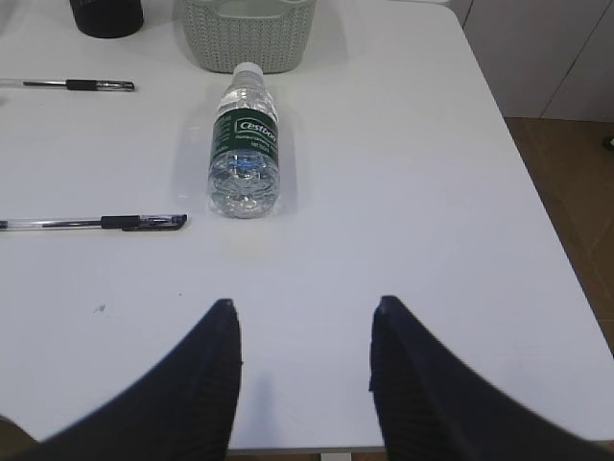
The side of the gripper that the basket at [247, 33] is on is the left.
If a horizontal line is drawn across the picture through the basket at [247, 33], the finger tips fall below it.
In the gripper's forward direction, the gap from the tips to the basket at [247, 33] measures 43.1 cm.
